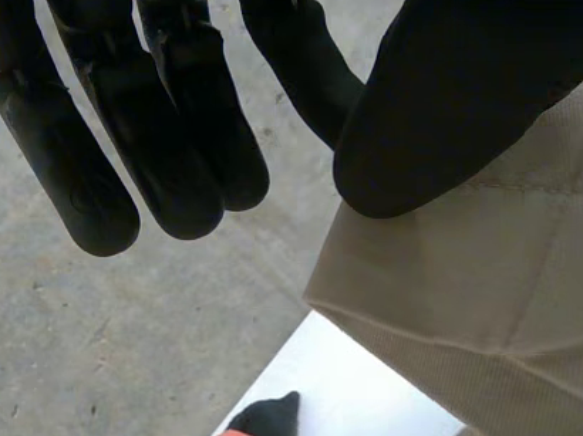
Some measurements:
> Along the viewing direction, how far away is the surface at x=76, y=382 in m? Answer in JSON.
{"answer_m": 0.479}
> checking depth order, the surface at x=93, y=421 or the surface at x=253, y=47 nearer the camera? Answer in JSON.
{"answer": "surface at x=93, y=421"}
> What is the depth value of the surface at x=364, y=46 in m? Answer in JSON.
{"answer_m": 0.622}
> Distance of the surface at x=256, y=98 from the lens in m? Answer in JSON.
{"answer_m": 0.571}
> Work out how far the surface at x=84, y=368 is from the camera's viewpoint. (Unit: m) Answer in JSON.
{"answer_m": 0.482}
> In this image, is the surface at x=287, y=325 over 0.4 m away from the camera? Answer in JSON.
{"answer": true}
